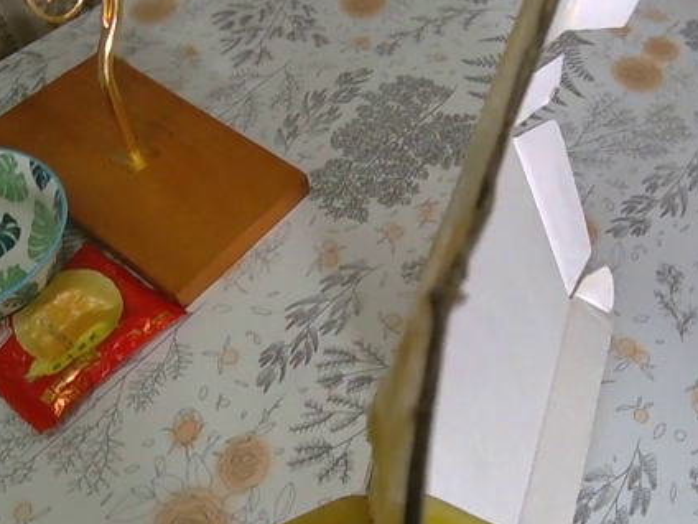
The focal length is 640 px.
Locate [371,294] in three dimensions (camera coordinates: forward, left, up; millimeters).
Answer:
(401, -14, -20)

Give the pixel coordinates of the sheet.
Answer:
(529,373)

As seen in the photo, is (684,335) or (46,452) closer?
(46,452)

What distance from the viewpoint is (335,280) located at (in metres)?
0.41

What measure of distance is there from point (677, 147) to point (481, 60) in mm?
166

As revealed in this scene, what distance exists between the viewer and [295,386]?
36.7cm

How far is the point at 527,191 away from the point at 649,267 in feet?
0.54

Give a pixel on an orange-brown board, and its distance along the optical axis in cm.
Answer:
(152, 167), 44.0 cm

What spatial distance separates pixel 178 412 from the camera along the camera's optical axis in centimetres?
35.9

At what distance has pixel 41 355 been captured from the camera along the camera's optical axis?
0.37 m

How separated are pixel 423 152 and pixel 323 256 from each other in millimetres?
115

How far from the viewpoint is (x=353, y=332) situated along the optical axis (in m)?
0.39

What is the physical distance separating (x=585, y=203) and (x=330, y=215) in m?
0.18

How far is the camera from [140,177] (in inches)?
17.13

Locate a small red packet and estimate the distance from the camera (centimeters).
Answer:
(69, 330), 37.4 centimeters

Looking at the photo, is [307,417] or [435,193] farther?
[435,193]

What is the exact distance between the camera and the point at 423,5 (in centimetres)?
56.7

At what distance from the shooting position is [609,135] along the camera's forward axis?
1.563 feet

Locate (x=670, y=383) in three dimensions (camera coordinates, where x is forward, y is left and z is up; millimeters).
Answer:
(363, -188, -71)

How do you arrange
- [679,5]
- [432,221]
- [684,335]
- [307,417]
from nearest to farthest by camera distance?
[307,417] < [684,335] < [432,221] < [679,5]
